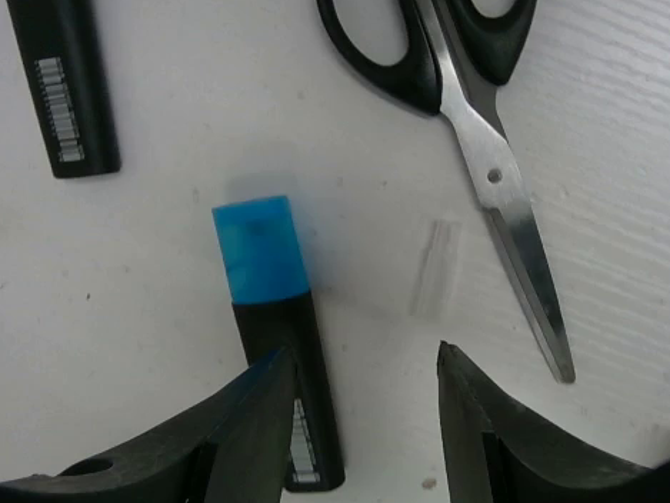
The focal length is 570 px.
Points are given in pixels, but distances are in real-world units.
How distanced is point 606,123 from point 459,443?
0.391 ft

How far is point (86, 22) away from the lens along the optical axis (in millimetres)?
191

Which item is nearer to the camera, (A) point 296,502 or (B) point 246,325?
(B) point 246,325

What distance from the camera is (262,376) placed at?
118mm

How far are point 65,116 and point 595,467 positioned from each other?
0.622 feet

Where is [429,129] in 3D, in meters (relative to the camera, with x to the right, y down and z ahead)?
(0.029, -0.038, 0.176)

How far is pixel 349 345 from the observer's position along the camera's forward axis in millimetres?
195

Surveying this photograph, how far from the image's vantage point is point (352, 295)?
19.2 centimetres

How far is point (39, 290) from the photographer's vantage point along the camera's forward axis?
0.740ft

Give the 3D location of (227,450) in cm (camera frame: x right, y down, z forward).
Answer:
(-1.6, 2.9, 8.3)

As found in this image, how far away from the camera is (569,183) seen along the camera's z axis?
16.7 centimetres

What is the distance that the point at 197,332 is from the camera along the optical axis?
210mm

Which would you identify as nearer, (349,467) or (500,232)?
(500,232)

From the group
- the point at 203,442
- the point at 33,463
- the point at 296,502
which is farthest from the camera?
the point at 33,463

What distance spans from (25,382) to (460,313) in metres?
0.178

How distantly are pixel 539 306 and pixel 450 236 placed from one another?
0.036m

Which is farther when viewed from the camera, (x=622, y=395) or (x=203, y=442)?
(x=622, y=395)

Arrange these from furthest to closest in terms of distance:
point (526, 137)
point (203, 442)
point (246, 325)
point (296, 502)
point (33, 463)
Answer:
point (33, 463) > point (296, 502) > point (246, 325) > point (526, 137) > point (203, 442)

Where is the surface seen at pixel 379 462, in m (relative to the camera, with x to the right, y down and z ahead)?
(0.016, 0.076, 0.200)

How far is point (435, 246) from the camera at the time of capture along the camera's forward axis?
18.1 centimetres

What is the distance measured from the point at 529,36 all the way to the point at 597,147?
1.51 inches

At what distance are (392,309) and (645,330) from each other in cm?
8.1

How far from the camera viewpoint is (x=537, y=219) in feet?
0.562
